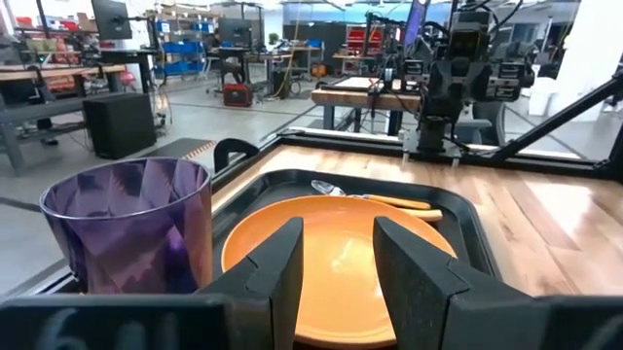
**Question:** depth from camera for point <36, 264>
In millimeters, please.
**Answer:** roughly 1649 mm

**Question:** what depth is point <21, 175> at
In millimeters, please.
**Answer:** roughly 2723 mm

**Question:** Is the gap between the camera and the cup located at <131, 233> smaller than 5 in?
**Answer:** no

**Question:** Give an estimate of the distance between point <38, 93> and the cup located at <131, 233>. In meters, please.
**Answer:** roughly 3.55 m

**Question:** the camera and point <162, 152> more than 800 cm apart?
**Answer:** no

